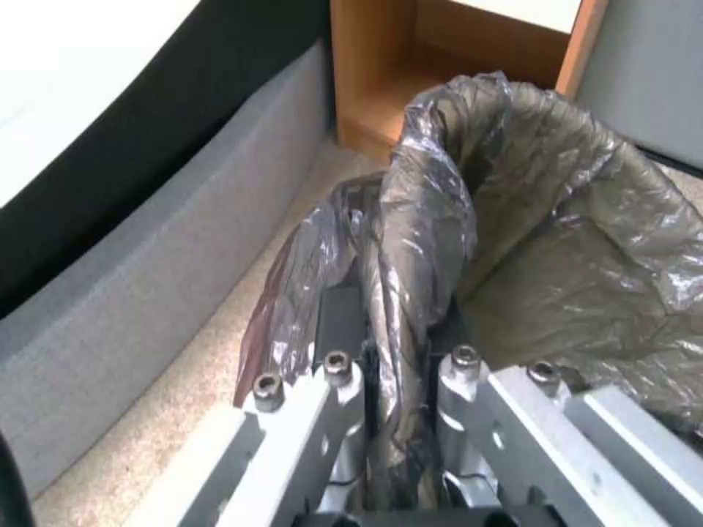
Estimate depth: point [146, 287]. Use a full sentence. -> Along the camera's viewing axis, point [146, 287] is 0.477 m out.
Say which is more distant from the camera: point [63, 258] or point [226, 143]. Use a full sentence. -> Between point [226, 143] and point [63, 258], the one that lies farther from the camera is point [226, 143].
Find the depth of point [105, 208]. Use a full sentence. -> Measured from the camera, point [105, 208] is 0.421 m away.
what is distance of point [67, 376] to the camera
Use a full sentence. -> The camera is separated from point [67, 376] by 0.429 m.
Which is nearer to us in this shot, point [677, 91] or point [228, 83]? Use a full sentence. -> Of point [677, 91] and point [228, 83], the camera is closer to point [228, 83].
